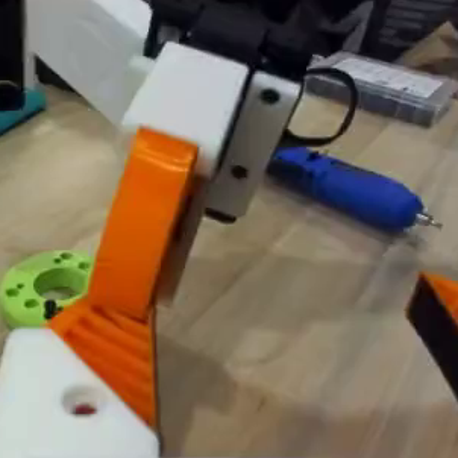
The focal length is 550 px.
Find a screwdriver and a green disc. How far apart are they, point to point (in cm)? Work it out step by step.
Screwdriver: at (375, 199), depth ≈ 52.0 cm
Green disc: at (47, 278), depth ≈ 42.7 cm
Offset across the image ≈ 29.9 cm
Depth offset = 52.0 − 42.7 = 9.3 cm
Distance = √(offset across the image² + depth offset²) = √(29.9² + 9.3²) = 31.3 cm
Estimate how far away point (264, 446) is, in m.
0.34
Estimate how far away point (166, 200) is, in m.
0.14
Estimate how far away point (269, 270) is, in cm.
47.7
